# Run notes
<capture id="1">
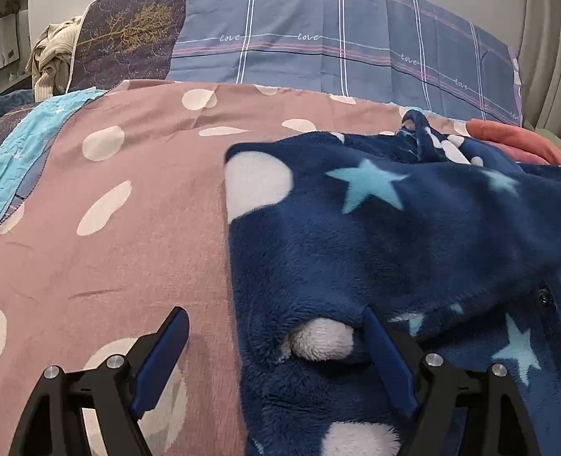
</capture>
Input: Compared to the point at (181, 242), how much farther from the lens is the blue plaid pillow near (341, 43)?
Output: 0.475 metres
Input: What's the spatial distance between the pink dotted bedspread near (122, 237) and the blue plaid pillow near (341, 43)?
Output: 0.813 metres
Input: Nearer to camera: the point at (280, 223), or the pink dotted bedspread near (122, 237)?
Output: The point at (280, 223)
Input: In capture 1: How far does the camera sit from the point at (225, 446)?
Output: 0.074 metres
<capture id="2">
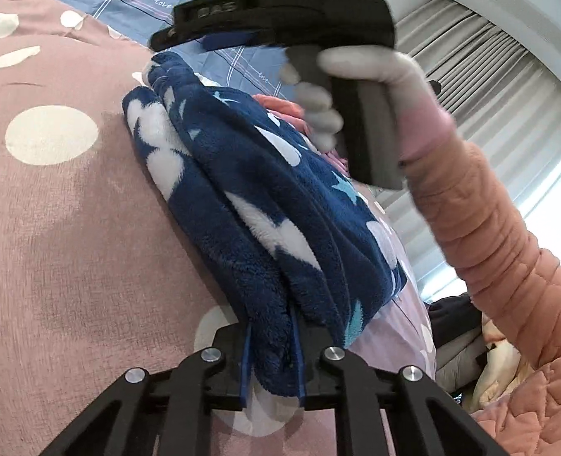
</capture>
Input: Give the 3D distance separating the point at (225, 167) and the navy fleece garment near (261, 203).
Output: 0.025 metres
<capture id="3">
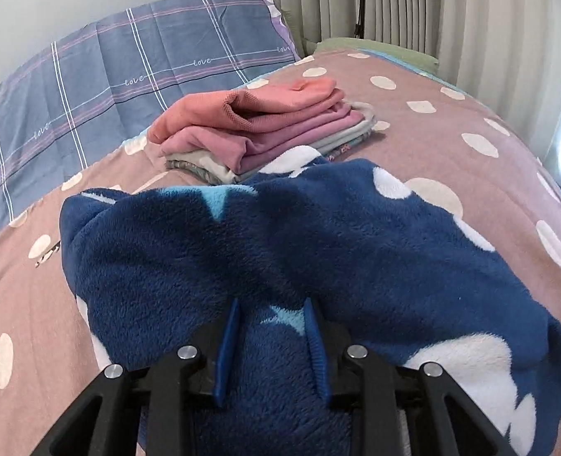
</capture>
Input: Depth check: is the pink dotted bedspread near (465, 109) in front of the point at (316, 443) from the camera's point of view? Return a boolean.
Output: False
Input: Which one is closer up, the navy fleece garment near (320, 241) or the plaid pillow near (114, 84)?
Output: The navy fleece garment
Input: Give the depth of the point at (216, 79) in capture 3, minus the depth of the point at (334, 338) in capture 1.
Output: 0.686 metres
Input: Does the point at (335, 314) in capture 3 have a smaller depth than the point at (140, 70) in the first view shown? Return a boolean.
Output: True
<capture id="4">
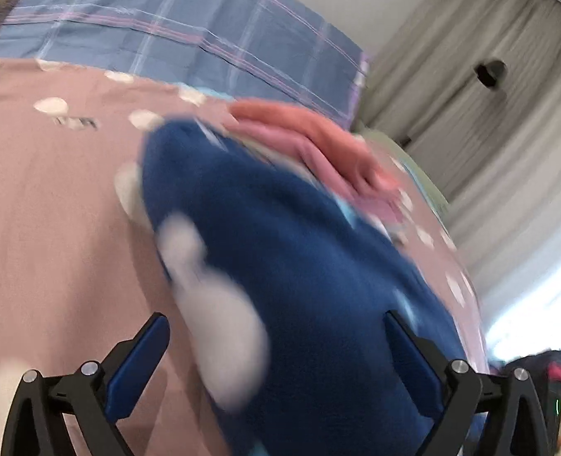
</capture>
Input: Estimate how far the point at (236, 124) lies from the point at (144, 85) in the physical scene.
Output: 0.319 metres
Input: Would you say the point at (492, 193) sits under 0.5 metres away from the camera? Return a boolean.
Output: False
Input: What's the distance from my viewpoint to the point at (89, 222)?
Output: 0.144 metres
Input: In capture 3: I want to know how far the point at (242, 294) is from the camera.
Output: 0.110 metres
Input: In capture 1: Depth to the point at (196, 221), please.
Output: 0.170 metres
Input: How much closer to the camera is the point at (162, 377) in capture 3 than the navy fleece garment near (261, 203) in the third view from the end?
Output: 0.053 metres
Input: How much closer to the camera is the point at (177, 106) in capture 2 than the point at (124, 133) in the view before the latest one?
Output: 0.502 metres
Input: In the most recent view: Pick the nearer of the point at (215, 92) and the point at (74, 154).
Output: The point at (74, 154)
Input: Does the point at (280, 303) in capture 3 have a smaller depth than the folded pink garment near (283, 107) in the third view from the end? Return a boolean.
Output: True
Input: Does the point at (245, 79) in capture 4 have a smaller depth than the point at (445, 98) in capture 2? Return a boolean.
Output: True
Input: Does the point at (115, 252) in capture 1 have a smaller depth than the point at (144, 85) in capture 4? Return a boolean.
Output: True
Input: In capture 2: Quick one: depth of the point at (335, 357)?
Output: 0.074 metres
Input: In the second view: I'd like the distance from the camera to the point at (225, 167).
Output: 0.114 metres
